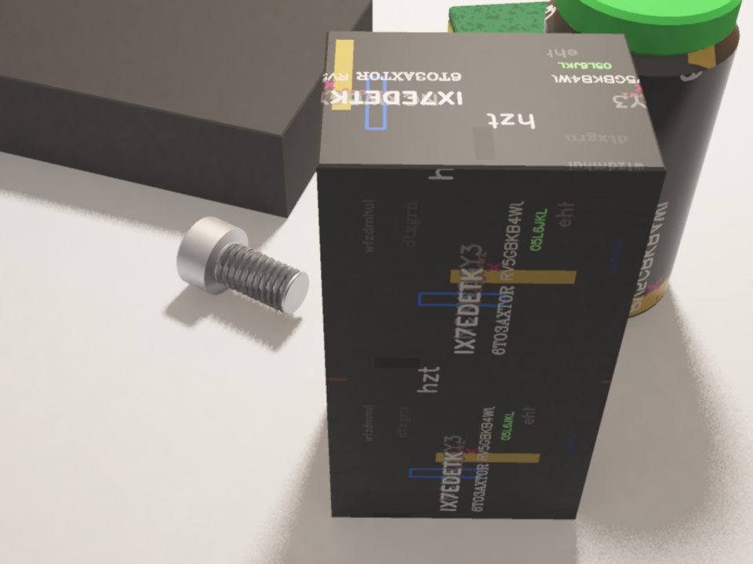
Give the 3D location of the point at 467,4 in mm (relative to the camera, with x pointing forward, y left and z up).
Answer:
(630, -56, 169)

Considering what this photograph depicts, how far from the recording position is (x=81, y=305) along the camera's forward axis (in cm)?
44.8

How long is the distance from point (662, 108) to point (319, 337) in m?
0.168

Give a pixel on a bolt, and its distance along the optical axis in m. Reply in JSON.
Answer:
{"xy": [238, 266], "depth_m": 0.434}

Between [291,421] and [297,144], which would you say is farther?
[297,144]

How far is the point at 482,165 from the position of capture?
0.260 meters

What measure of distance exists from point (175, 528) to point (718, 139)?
1.114 ft

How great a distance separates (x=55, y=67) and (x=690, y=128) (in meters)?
0.295

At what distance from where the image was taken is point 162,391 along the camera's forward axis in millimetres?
415

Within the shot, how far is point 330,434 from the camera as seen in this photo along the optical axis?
1.110ft

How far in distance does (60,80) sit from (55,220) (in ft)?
0.215

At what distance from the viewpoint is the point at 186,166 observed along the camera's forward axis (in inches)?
19.15

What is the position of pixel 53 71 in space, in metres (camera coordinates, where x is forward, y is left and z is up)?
(0.489, 0.152, 0.099)

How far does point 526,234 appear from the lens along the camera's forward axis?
0.903 feet

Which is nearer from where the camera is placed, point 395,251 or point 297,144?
point 395,251

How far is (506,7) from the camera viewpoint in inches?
22.53

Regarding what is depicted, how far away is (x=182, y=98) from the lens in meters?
0.474

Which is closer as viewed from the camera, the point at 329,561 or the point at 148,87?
the point at 329,561
